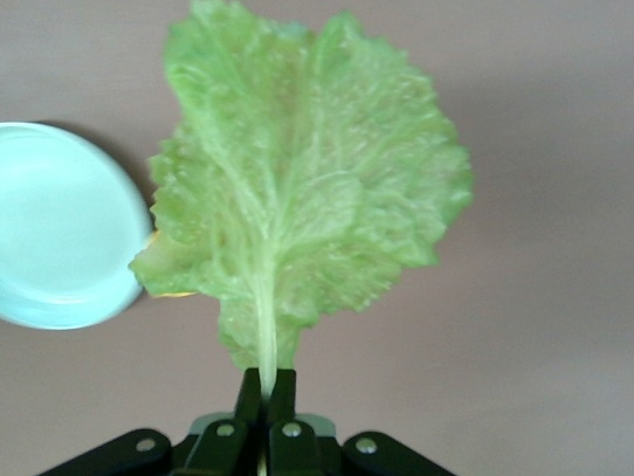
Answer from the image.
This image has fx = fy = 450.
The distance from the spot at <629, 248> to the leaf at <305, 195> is 42.7 cm.
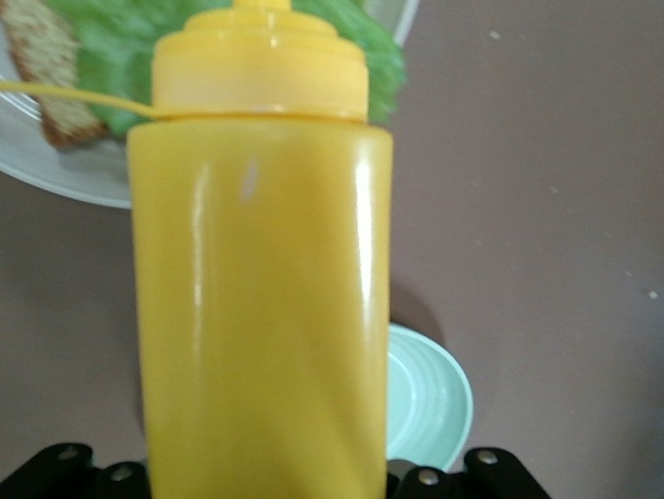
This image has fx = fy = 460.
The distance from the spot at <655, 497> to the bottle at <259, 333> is 60.7 cm.
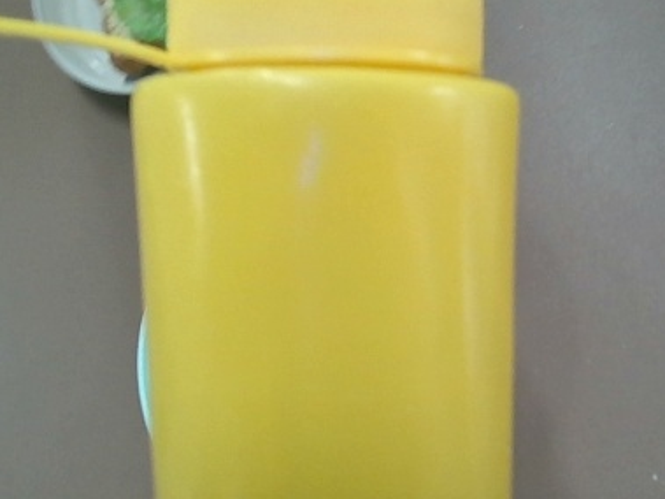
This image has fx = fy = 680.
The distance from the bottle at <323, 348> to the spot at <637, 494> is 27.7 cm.
